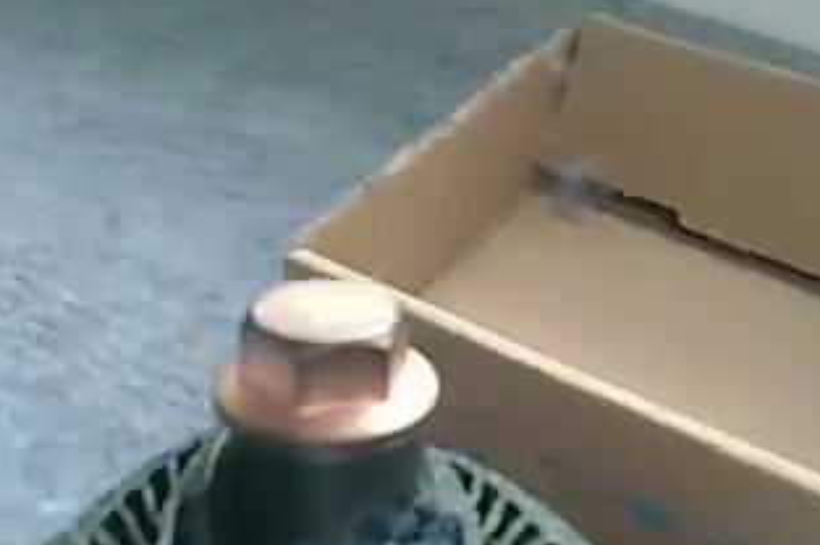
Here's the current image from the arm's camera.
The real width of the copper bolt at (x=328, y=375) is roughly 19 millimetres.
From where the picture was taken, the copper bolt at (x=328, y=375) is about 102 millimetres away.
